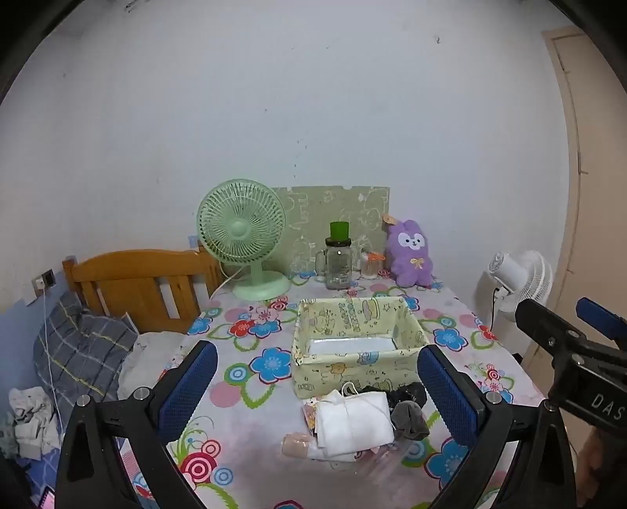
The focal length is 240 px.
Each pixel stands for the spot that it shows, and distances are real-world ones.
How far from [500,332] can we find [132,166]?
185.9cm

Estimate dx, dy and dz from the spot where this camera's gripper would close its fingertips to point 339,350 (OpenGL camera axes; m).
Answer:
(0.045, -0.109, -0.304)

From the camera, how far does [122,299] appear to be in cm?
80.2

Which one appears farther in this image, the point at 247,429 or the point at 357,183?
the point at 357,183

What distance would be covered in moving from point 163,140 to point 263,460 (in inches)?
36.16

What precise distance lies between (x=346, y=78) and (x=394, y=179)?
37.5cm

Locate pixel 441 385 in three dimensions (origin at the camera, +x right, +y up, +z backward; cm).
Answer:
(5.3, -4.7, -8.3)

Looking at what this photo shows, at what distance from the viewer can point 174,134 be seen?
613mm

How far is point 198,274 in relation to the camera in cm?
80.0

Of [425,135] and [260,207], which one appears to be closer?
[260,207]

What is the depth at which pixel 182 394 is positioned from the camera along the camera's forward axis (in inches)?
2.88

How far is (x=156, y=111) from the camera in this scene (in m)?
0.563

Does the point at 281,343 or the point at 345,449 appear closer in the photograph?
the point at 345,449

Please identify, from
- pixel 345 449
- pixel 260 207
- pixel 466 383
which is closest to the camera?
pixel 466 383

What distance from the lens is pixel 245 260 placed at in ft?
1.903

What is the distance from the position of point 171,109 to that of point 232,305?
0.709 meters

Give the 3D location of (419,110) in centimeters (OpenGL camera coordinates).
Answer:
(34.3, 54.6, -61.4)

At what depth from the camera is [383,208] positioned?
752mm

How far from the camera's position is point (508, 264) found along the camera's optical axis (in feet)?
2.150

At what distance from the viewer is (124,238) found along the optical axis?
2.407 ft

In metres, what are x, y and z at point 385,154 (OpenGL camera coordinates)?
(0.222, 0.380, -0.682)

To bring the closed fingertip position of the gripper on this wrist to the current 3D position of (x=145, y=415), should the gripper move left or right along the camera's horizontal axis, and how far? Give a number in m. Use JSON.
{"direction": "left", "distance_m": 0.055}

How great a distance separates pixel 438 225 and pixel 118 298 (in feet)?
4.406

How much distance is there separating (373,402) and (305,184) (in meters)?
0.642

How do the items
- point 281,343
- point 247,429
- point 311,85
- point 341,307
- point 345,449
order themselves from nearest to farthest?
point 345,449, point 247,429, point 341,307, point 281,343, point 311,85

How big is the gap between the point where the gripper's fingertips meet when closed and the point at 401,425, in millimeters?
206

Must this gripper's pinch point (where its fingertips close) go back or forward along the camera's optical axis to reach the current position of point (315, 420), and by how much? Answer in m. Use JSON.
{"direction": "forward", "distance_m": 0.111}
